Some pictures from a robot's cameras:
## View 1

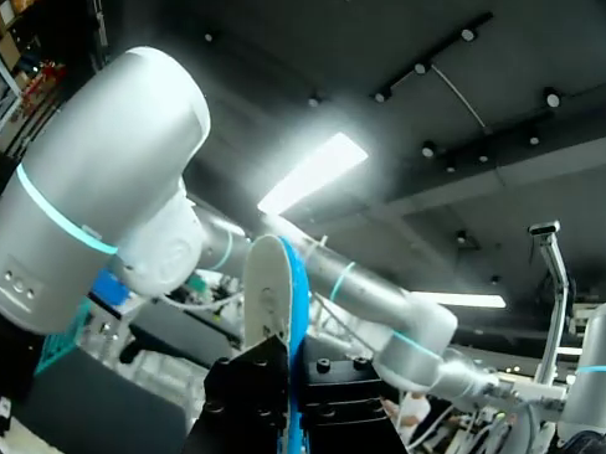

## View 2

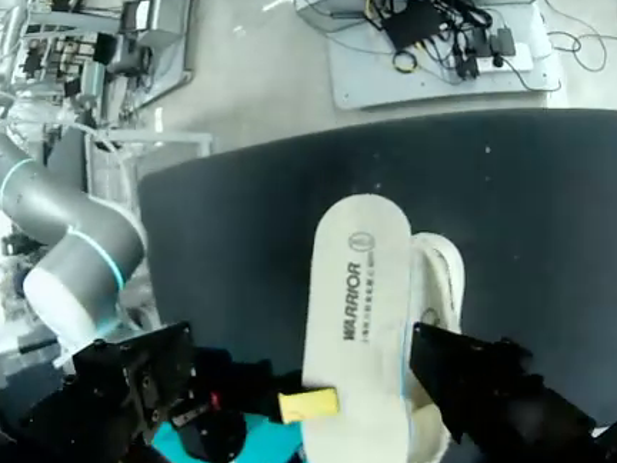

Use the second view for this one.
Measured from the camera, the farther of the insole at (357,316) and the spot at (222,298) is the spot at (222,298).
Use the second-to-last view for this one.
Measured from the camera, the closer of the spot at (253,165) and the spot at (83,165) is the spot at (83,165).
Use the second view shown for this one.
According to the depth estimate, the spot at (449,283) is 25 centimeters from the camera.
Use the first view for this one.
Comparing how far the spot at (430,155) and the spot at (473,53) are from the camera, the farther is the spot at (430,155).
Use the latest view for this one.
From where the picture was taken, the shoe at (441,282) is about 25 centimeters away.
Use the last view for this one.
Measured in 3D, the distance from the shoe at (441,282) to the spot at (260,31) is 144 centimeters.
